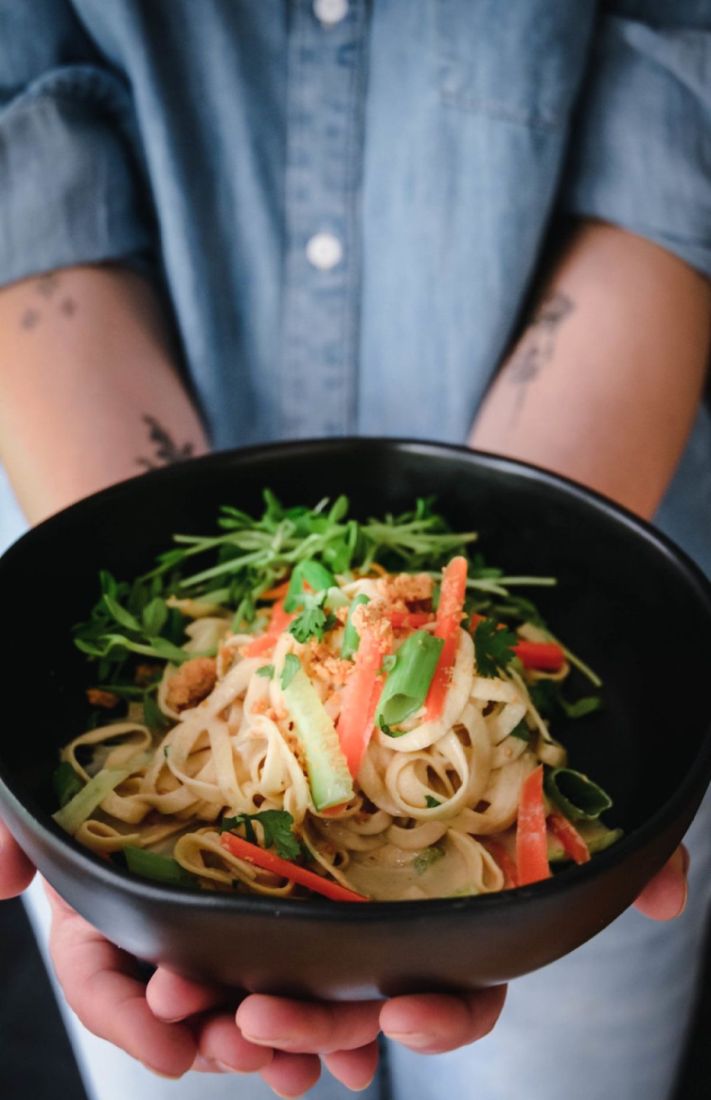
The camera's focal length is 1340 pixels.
Operator: How much jaw opening does the julienned carrot at (447,633) require? Use m. Number only.
Robot: 0.007
Operator: Judging from the image, how far is the cilantro sprig at (271,828) from the julienned carrot at (447,633)? Use m. Number only.
Robot: 0.081
Operator: What's the camera's distance to the cilantro sprig at (271,828)? Use m. Number only.
Robot: 0.367
